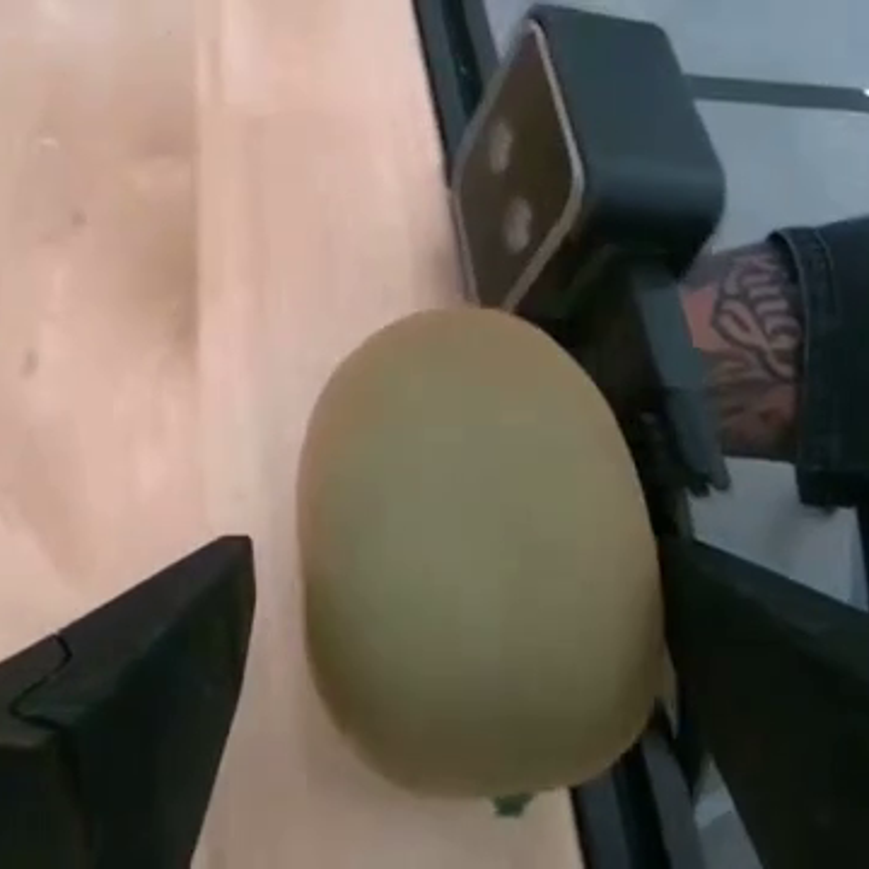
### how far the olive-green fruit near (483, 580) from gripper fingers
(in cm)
1.4 cm

